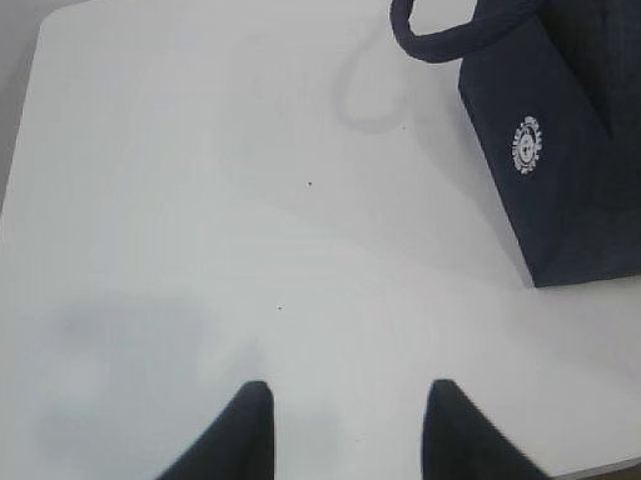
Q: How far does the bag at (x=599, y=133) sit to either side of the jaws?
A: 12.2 cm right
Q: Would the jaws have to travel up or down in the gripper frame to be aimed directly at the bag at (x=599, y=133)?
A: up
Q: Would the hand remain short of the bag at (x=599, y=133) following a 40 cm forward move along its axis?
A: no
